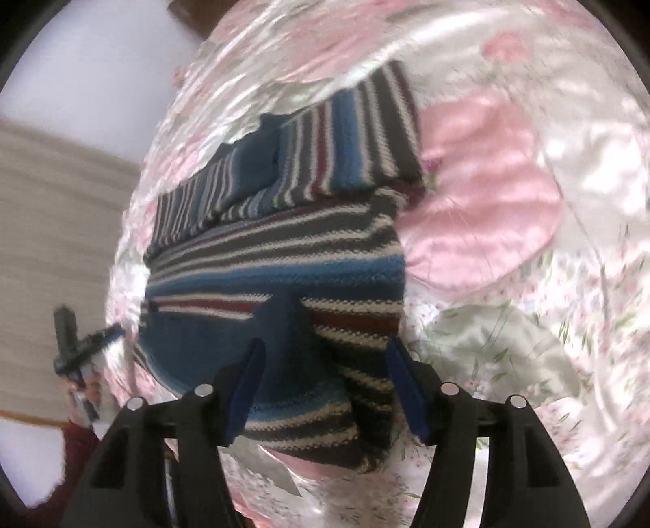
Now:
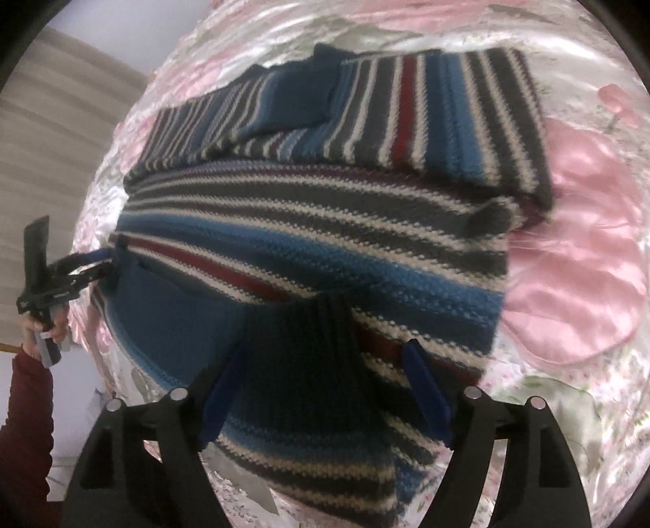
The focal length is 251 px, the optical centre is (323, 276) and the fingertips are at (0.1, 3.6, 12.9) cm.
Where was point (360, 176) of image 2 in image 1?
[300, 212]
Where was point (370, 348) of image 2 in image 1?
[321, 321]
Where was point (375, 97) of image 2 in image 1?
[303, 149]
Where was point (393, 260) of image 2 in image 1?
[323, 259]
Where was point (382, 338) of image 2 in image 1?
[326, 312]
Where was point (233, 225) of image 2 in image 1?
[231, 271]
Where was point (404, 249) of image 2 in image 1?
[328, 250]
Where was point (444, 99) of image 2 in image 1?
[343, 132]
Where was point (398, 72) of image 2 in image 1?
[315, 122]
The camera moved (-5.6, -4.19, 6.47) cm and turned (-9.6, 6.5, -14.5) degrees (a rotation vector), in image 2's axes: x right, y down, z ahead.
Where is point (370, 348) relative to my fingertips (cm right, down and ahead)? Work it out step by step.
In image 1: (321, 321)
Lens distortion: small
Corrected for the turn = (321, 321) rotated by (9.6, -6.5, 14.5) degrees = (287, 274)
Disparity in x = 287 - 370 = -83 px
Pixels from centre = 287 - 323 = -36 px
Depth = (focal length · move right - pixels from centre · move ahead) / disparity = (251 · (-5.6) - (-36) · 6.47) / (-83) = (-1405.6 - (-232.92)) / (-83) = -1172.68 / (-83) = 14.1 cm
Right of the camera = (x - centre x) · depth / focal length = (370 - 323) · 14.1 / 251 = 2.6 cm
Down from the camera = (y - centre y) · depth / focal length = (348 - 276) · 14.1 / 251 = 4.0 cm
Offset = (right, down, depth) - fingertips = (2.6, 4.0, 14.1) - (0.1, 3.6, 12.9) = (2.5, 0.4, 1.2) cm
If I closed now, would that point be between the fingertips? maybe
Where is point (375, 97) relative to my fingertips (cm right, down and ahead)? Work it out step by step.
In image 1: (303, 149)
Lens distortion: too large to triangulate
Estimated depth ≈ 17.9 cm
Right of the camera ≈ 4.7 cm
Down from the camera ≈ -16.1 cm
Offset = (right, down, depth) - fingertips = (4.7, -16.1, 17.9) - (0.1, 3.6, 12.9) = (4.6, -19.7, 5.0) cm
If I closed now, would that point be between the fingertips? no
